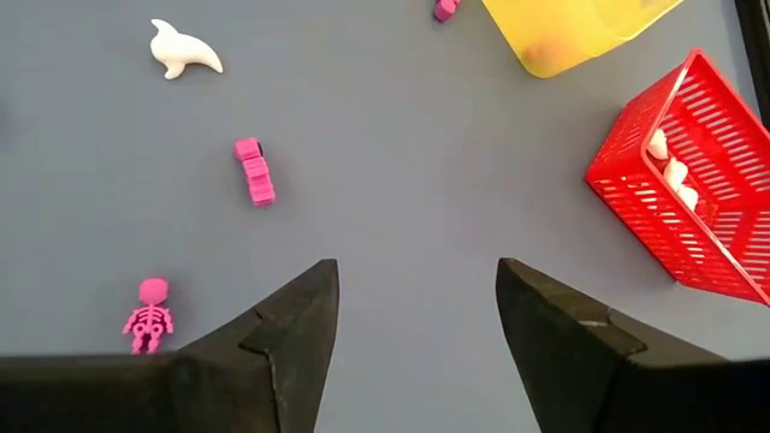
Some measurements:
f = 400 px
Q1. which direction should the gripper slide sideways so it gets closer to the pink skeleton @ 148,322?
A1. left

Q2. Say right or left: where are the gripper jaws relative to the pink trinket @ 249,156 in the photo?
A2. right

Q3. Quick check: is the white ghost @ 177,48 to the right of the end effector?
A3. no

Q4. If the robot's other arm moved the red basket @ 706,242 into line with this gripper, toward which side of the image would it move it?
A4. left

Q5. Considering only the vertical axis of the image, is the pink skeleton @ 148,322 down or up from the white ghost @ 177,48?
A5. down

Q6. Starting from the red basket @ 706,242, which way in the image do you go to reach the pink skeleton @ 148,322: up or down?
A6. down

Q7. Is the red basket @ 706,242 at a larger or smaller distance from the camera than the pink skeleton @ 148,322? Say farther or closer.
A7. farther

